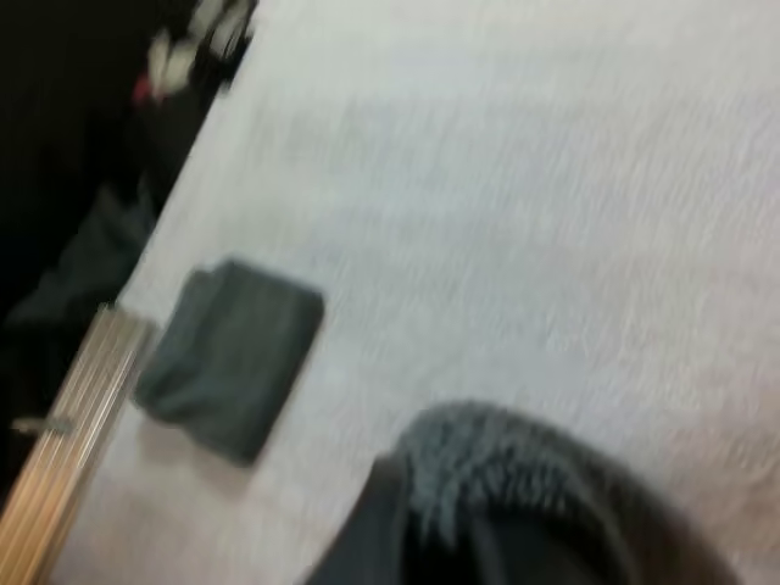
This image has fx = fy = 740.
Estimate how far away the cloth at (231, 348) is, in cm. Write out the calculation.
Physical span ~ 14.6 cm
Edges: (191, 434), (268, 274)
Apparent span = sqrt((268 - 191)**2 + (434 - 274)**2) = 178 px
Depth = focal length * physical span / apparent span = 740 * 14.6 / 178 = 60.7 cm
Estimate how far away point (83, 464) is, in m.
0.68
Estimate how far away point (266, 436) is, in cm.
59.2
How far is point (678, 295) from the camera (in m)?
0.47
